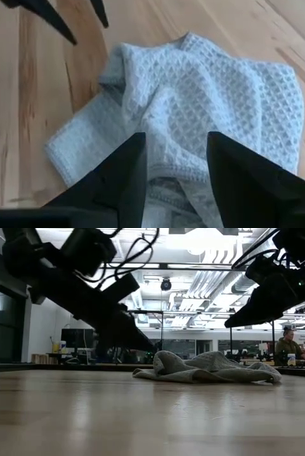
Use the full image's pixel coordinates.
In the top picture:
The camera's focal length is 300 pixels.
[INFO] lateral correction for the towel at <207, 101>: right
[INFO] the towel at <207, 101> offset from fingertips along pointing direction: 10.4 cm
